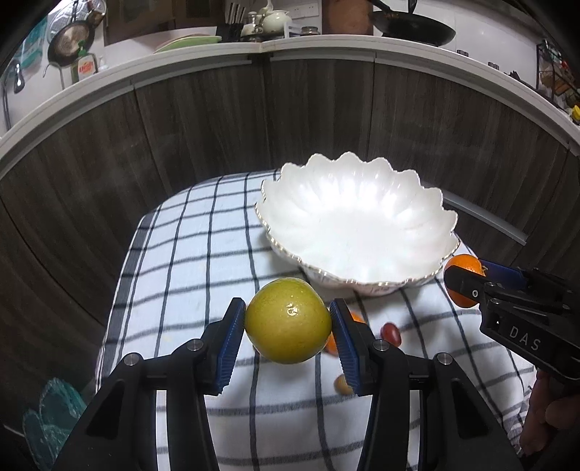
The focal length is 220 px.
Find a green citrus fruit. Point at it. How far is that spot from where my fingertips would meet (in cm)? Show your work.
Where the fingertips would meet: pixel (286, 304), depth ≈ 13.1 cm
Green citrus fruit: pixel (288, 320), depth ≈ 9.6 cm
Ahead = object depth - fingertip depth = 9.6 - 13.1 = -3.5 cm
Right of the fingertips ≈ 0.1 cm
Down from the fingertips ≈ -0.1 cm
Distance = sqrt(ahead^2 + right^2 + down^2) = sqrt((-3.5)^2 + 0.1^2 + (-0.1)^2) = 3.5 cm
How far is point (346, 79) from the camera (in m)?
0.47
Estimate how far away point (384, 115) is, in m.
0.48
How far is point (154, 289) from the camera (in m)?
0.26
